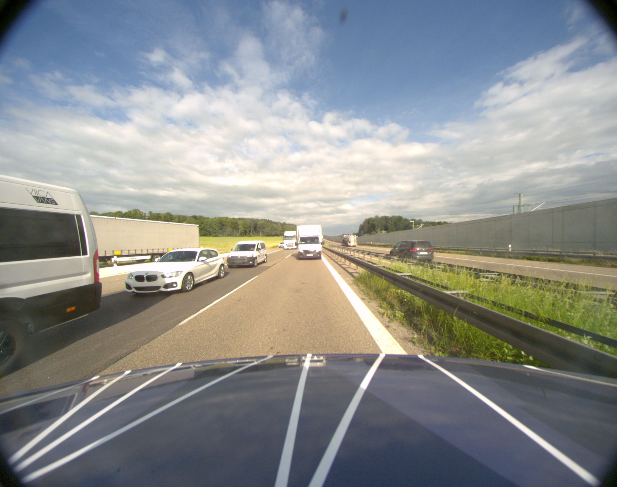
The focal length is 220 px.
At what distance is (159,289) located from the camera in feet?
20.8

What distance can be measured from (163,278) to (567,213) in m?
33.1

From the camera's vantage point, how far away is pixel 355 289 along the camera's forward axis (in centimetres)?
737

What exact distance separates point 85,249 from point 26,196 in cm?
98

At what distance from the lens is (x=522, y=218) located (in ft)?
84.0

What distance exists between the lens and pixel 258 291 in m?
7.51

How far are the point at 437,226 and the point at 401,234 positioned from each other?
1541cm

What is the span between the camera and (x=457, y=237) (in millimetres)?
37008

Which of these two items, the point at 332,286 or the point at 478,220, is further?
the point at 478,220

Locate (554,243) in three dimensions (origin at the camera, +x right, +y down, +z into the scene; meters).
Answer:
(25.10, -0.22, 22.25)

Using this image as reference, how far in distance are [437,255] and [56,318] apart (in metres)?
13.9

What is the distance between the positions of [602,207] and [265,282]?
94.7 feet

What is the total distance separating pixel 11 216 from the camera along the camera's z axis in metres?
2.76

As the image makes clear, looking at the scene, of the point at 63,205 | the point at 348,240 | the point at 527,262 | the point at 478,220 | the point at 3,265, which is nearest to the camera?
the point at 3,265

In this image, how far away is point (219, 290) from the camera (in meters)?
7.89

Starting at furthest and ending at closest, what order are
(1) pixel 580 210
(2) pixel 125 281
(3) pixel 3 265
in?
(1) pixel 580 210
(2) pixel 125 281
(3) pixel 3 265

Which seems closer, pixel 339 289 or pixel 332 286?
pixel 339 289

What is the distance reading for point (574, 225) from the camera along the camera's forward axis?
20.6m

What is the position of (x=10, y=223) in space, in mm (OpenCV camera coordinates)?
(-3773, -279, 2735)

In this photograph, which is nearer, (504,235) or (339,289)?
(339,289)

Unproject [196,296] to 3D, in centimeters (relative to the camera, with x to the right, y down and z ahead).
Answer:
(-368, 166, 703)

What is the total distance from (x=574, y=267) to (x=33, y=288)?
2316 centimetres

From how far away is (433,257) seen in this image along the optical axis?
12133mm
